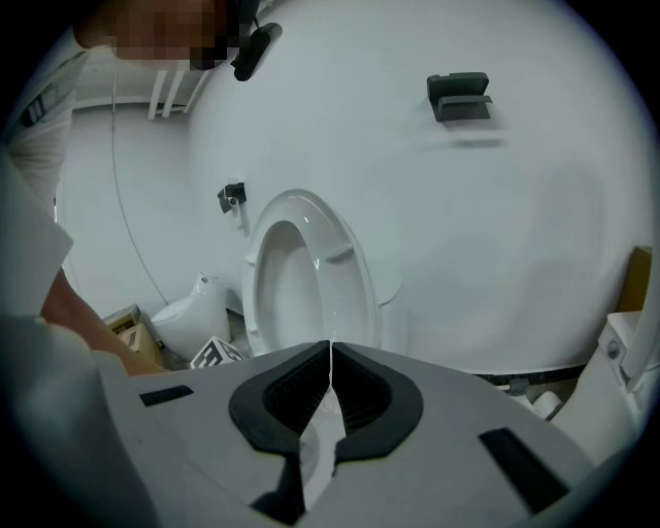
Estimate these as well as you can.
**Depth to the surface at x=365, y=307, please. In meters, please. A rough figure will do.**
0.24m

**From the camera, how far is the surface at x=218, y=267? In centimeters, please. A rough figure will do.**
133cm

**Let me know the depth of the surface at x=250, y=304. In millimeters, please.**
371mm

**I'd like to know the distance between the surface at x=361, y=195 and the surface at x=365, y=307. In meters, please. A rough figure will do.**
0.39m

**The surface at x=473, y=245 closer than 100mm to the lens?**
no

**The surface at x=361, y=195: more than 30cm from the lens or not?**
yes

